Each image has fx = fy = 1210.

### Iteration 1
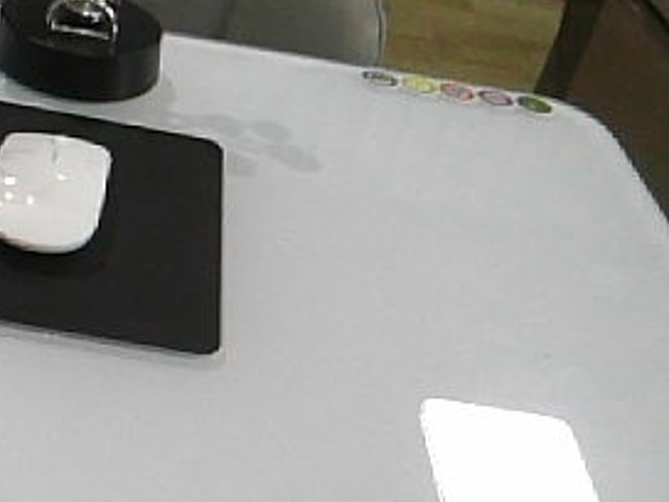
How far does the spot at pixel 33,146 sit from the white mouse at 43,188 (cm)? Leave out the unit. 4.0
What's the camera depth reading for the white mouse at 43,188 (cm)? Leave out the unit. 58.5
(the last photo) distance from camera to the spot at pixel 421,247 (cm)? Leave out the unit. 68.3

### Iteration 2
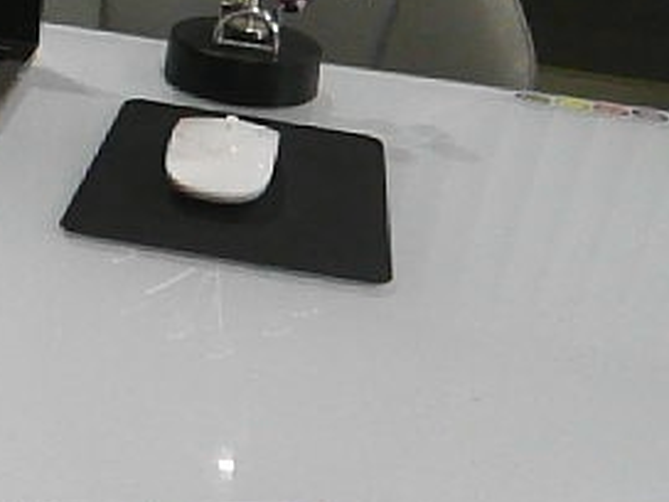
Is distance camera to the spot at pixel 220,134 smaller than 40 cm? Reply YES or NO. NO
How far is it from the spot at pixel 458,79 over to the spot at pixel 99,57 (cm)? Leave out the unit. 29.8
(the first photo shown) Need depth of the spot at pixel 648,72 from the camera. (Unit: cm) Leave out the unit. 159.5

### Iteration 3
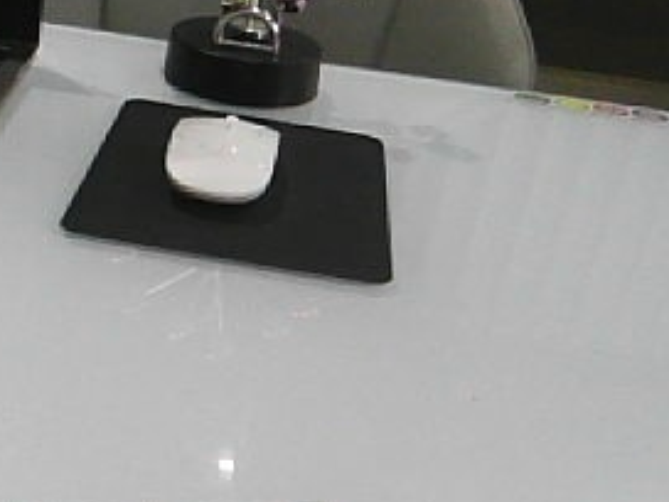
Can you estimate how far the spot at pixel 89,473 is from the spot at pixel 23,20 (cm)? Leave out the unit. 46.0
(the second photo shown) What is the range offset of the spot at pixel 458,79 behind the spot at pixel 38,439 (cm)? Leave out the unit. 55.7
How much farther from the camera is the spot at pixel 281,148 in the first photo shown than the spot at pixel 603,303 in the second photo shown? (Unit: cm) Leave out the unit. 12.1
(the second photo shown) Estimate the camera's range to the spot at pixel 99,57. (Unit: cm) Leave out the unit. 83.2
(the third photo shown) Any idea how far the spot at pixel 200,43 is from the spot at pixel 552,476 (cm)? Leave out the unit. 42.8
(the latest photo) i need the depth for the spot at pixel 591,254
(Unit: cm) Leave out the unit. 67.3
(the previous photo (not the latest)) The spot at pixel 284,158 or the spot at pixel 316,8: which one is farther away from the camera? spot at pixel 316,8
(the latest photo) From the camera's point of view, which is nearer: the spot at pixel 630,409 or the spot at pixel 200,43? spot at pixel 630,409
